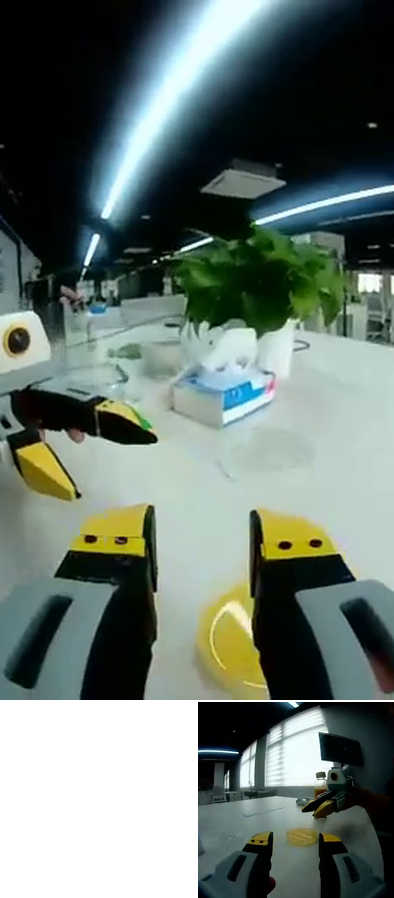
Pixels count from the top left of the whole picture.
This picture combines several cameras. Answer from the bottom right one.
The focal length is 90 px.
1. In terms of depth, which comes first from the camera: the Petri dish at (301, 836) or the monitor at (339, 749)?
the Petri dish
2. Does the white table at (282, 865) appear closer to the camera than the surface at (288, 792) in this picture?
yes
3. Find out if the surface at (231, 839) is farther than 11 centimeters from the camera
yes
